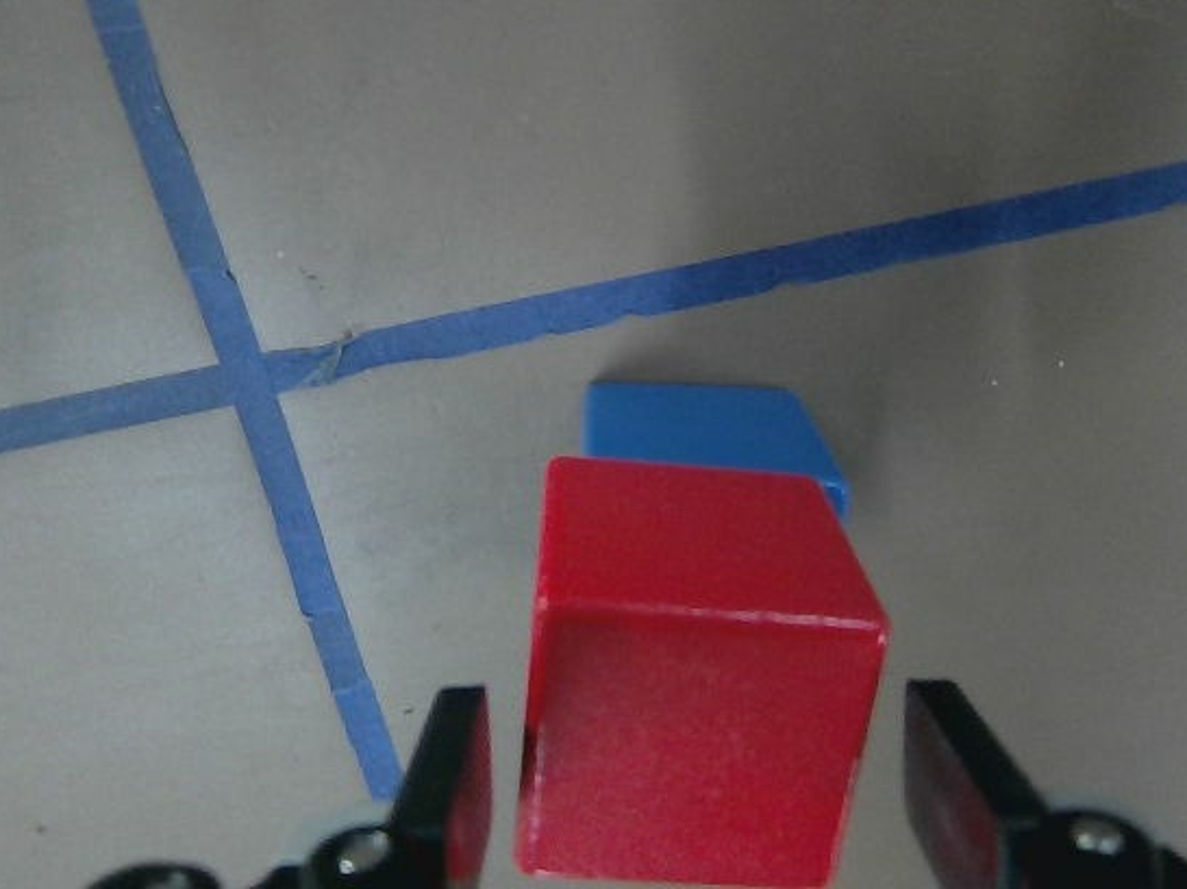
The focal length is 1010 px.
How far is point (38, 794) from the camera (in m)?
0.264
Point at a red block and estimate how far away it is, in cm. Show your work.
Position in the image: (709, 618)
Edge pixels: (530, 663), (875, 691)
Apparent size = √((875 - 530)² + (691 - 663)²) = 346 px
Actual size ≈ 4.8 cm
Depth = focal length × actual size / apparent size = 1010 × 4.8 / 346 = 14.0 cm
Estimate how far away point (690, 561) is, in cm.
15.1
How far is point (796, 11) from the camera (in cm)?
20.5
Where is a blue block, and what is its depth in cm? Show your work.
Position in the image: (718, 427)
Edge pixels: (588, 399), (831, 457)
Apparent size = √((831 - 588)² + (457 - 399)²) = 250 px
Actual size ≈ 5.5 cm
Depth = focal length × actual size / apparent size = 1010 × 5.5 / 250 = 22.2 cm
